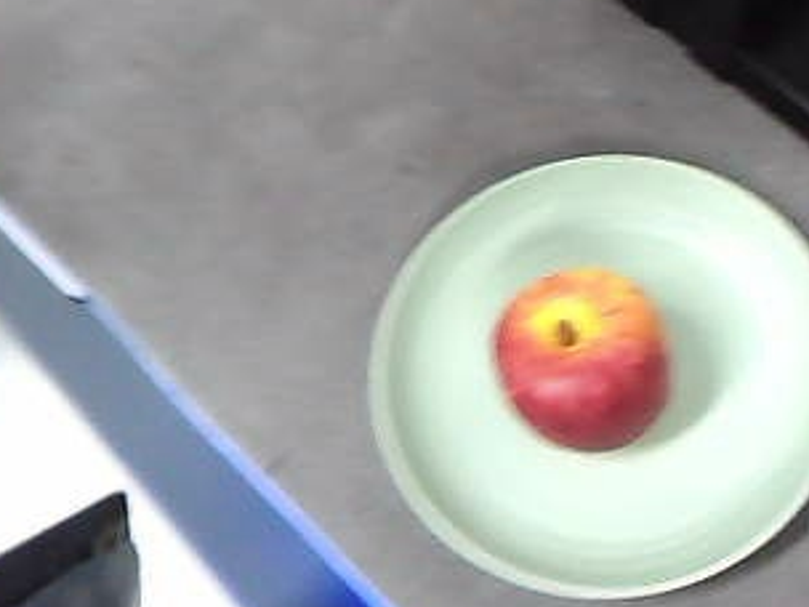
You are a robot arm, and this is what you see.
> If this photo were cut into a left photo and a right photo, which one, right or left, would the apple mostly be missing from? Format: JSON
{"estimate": "left"}
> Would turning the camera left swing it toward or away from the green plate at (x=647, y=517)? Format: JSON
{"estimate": "away from"}
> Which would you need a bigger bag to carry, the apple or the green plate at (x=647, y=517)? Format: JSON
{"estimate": "the green plate"}
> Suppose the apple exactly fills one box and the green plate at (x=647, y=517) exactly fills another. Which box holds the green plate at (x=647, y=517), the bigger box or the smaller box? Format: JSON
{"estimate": "the bigger box"}
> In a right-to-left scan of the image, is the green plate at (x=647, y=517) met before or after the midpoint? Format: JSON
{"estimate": "before"}
